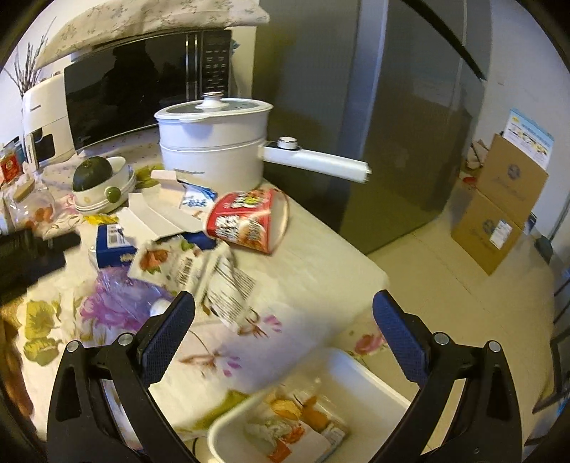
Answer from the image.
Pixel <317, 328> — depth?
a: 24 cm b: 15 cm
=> a
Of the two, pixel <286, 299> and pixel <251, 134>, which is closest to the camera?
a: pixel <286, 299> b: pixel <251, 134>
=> a
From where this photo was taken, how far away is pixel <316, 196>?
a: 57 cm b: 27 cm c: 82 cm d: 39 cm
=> a
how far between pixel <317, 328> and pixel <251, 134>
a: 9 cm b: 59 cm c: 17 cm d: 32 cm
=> d
